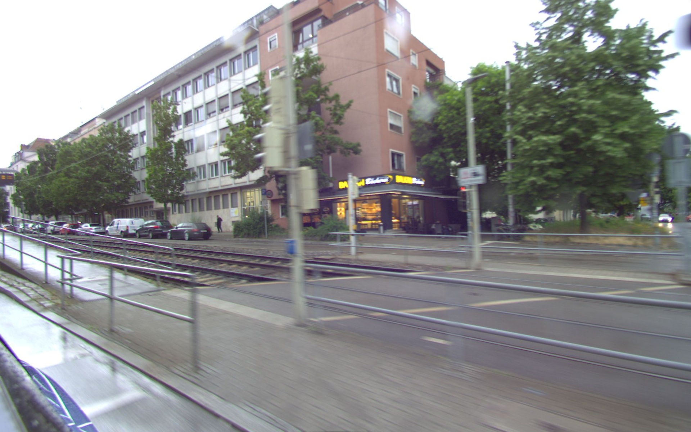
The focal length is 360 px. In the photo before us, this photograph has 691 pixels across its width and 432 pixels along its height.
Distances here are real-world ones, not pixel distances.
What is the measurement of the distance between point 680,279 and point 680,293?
5.23ft

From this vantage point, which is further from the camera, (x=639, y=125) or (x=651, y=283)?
(x=639, y=125)

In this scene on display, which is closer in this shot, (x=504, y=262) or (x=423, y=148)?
(x=504, y=262)

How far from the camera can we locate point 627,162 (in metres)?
16.8

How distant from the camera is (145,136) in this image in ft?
153

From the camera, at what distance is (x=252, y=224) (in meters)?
26.1

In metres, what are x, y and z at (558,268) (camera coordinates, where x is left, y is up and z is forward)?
(-5.95, -1.42, 9.80)

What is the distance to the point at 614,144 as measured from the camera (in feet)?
52.6

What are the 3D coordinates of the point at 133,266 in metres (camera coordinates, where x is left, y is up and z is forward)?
(7.94, -1.93, 13.78)

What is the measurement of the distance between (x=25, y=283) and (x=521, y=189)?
19.5 metres

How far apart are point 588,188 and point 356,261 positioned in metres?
12.8

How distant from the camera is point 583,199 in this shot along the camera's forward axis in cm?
1988

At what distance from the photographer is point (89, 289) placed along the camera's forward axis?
7.55 meters

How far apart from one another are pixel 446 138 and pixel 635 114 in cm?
1246

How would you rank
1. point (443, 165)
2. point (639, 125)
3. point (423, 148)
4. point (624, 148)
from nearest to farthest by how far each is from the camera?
point (624, 148) < point (639, 125) < point (443, 165) < point (423, 148)

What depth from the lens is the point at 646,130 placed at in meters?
16.2

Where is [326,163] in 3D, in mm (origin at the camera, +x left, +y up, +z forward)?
(998, 3774, 27235)

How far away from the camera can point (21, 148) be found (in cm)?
7777

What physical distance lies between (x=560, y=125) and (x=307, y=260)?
13795 millimetres

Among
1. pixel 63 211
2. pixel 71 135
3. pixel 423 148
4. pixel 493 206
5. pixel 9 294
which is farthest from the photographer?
pixel 71 135

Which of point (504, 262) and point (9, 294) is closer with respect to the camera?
point (9, 294)

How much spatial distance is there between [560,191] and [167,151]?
109 ft

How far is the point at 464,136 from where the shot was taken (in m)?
24.5
